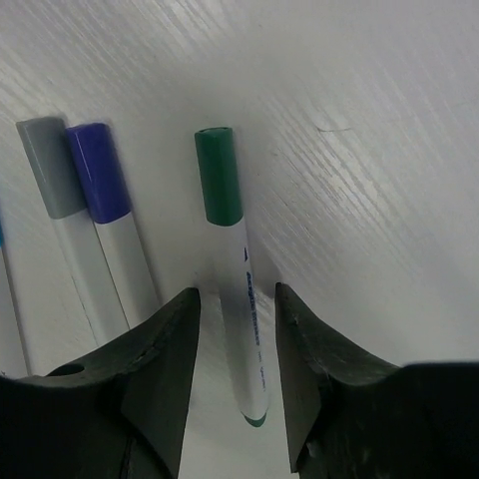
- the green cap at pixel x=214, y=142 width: 0.011 meters
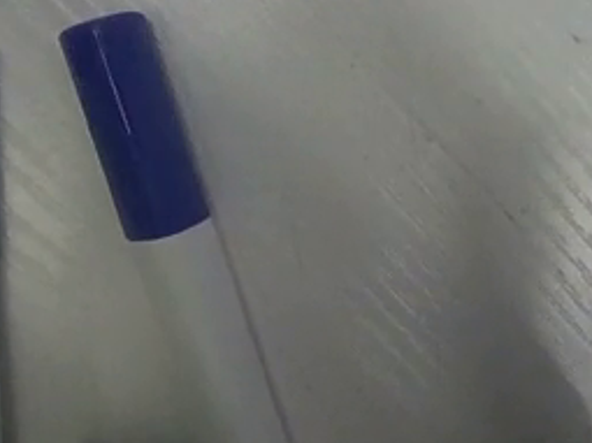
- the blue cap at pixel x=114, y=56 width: 0.012 meters
